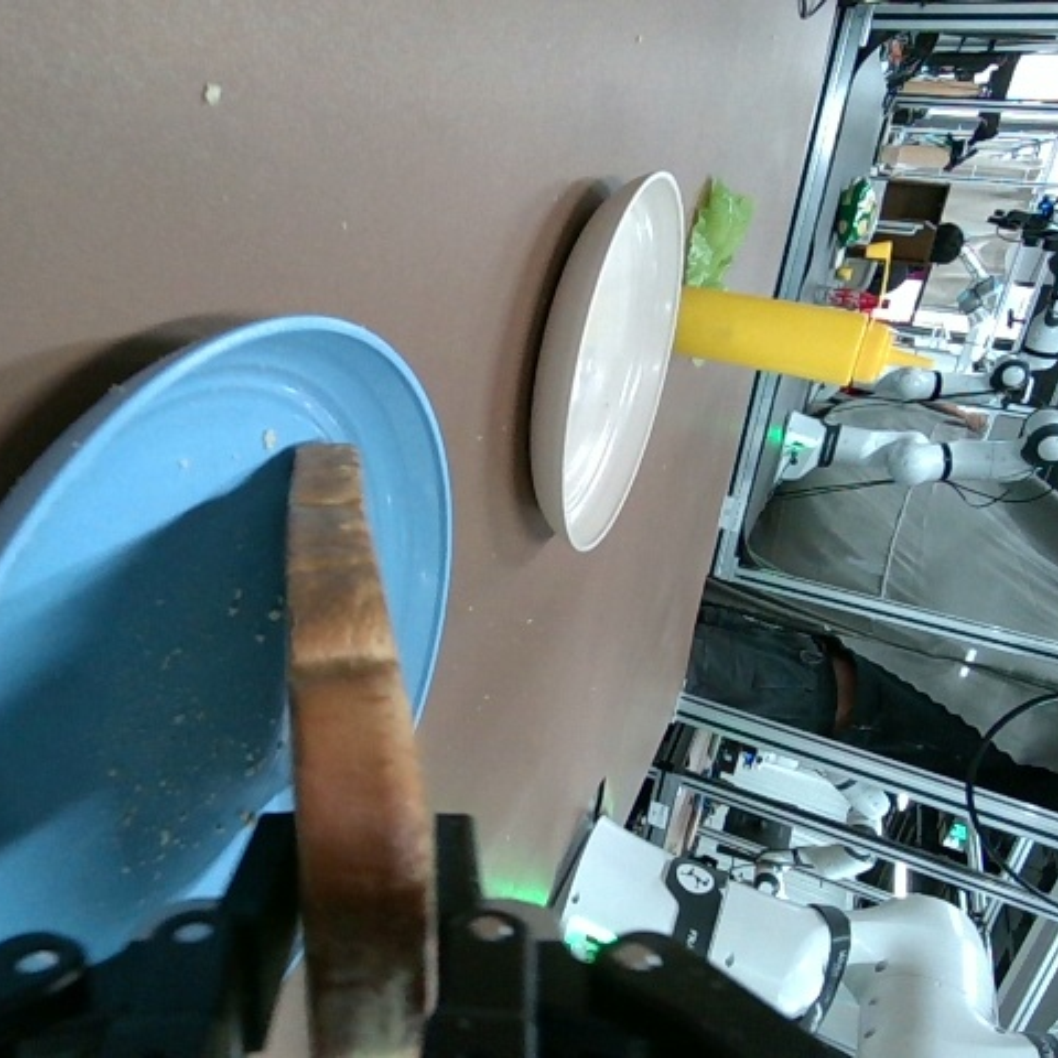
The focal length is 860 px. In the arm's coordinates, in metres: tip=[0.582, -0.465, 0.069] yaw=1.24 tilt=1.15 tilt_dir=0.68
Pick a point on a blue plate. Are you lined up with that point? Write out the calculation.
Blue plate: at (82, 759)
Going straight down, the gripper lands at: (94, 736)
Error right in the picture ≈ -0.004 m
Error up in the picture ≈ -0.004 m
Picture right, in the arm's axes = (cos(yaw), sin(yaw)) = (cos(1.24), sin(1.24)) = (0.325, 0.946)
Picture up, in the arm's axes = (-sin(yaw), cos(yaw)) = (-0.946, 0.325)
Move = error right · picture right + error up · picture up = -0.004 · (0.325, 0.946) + (-0.004) · (-0.946, 0.325) = (0.002, -0.005) m
New position = tip + move = (0.582, -0.465) + (0.002, -0.005) = (0.584, -0.470) m
Length of the move = √(0.002² + (-0.005)²) = 0.005 m
Lined up (within 0.02 m)? 0.005 < 0.02, so yes
